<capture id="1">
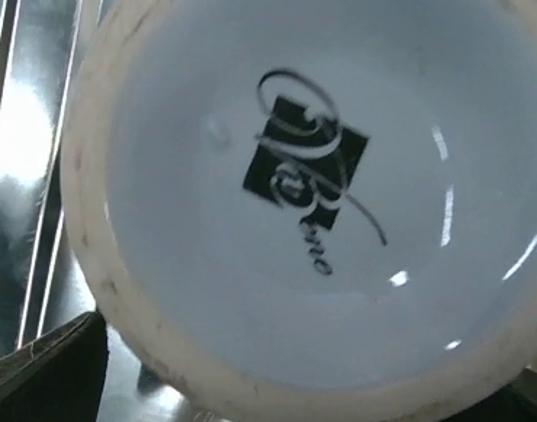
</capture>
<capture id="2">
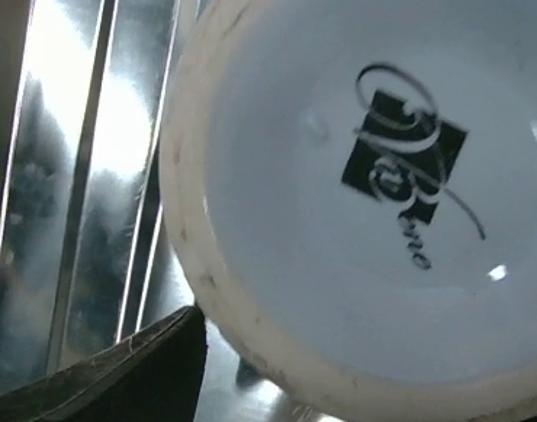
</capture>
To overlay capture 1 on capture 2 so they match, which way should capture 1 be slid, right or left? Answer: Right.
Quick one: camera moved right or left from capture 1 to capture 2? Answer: Left.
